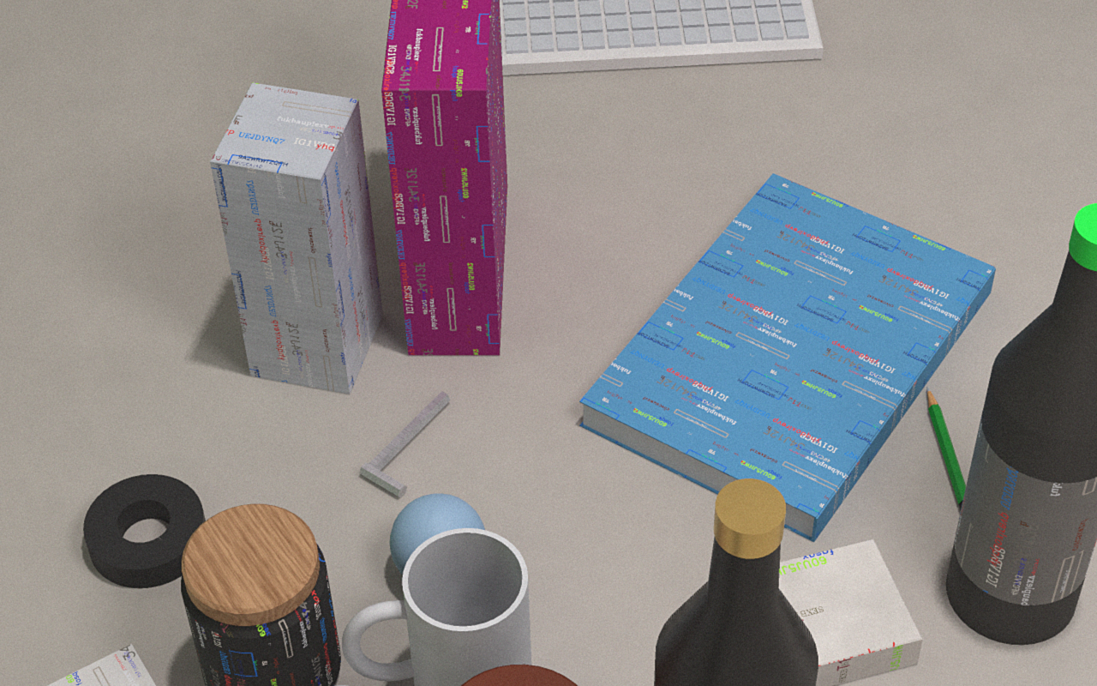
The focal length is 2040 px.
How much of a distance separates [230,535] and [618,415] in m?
0.28

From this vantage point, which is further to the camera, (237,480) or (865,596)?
(237,480)

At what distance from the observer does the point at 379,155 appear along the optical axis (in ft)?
4.78

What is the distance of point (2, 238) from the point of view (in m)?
1.41

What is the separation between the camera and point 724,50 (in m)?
1.51

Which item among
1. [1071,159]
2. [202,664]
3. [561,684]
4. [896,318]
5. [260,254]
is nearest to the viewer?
[561,684]

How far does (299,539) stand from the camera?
1.09 m

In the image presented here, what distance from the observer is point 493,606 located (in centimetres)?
115.5

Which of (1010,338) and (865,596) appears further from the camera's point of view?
(1010,338)

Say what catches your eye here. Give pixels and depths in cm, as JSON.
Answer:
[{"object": "mug", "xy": [454, 596], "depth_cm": 114.9}, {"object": "hex key", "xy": [398, 444], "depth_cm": 127.0}]

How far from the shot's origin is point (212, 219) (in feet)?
4.65

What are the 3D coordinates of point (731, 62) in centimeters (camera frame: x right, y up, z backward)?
(13.6, 20.9, -151.6)

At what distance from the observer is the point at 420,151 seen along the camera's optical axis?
47.02 inches

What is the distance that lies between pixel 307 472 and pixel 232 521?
0.17 metres

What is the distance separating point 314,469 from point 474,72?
0.27m

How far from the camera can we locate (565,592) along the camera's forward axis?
120.1cm

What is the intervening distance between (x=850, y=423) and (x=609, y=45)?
1.305ft

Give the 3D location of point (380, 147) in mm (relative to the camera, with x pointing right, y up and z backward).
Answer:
(-121, 141, -1464)
